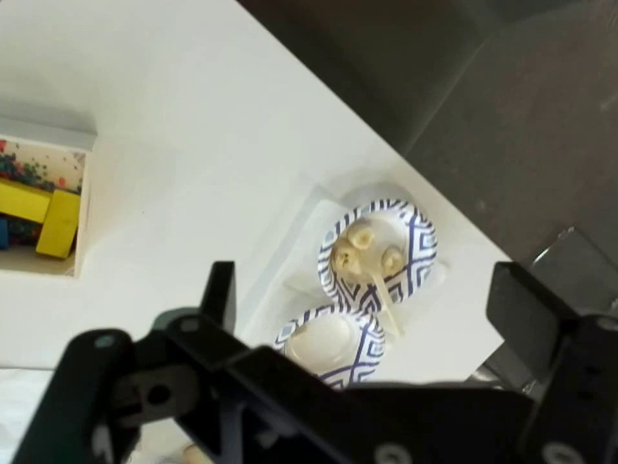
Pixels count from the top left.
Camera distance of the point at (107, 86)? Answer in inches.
About 17.8 in.
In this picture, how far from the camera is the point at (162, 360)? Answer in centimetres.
I'd say 11.0 cm.
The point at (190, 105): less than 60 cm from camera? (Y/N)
Y
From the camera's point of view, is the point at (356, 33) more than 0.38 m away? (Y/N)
Y
